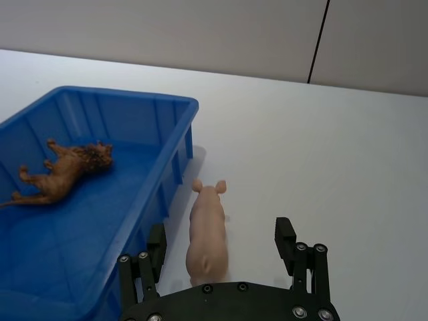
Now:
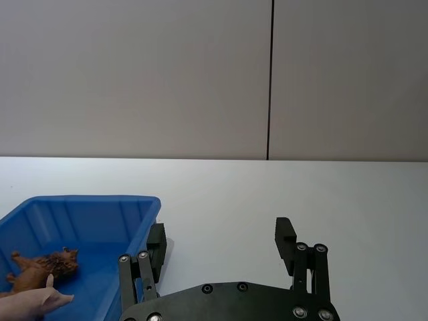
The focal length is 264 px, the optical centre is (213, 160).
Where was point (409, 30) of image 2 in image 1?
out of view
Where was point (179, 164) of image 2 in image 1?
[212, 77]
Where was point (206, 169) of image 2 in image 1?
[242, 85]
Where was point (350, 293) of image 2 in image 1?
[389, 220]
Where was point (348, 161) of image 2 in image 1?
[401, 94]
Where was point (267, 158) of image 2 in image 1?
[309, 81]
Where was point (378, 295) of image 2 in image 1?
[419, 225]
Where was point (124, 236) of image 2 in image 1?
[156, 138]
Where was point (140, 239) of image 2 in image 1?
[178, 136]
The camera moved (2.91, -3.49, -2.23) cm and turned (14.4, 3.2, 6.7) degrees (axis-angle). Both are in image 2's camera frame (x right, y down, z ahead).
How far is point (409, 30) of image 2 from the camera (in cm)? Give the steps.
Match in image 1: out of view, so can't triangulate
Estimated depth ≈ 42.1 cm
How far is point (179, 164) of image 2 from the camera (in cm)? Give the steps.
Match in image 1: (212, 77)
Lens distortion: small
Without the rotation = (212, 77) rotated by (-14.4, -3.2, -6.7) degrees = (192, 147)
Shift in y = 147 - 164 = -17 px
Pixels from centre = 147 - 160 = -13 px
Depth = (focal length · move down - pixels from centre · move ahead) / shift = (264 · (-3.49) - (-13) · (-2.23)) / (-17) = (-921.36 - 28.99) / (-17) = -950.35 / (-17) = 55.9 cm
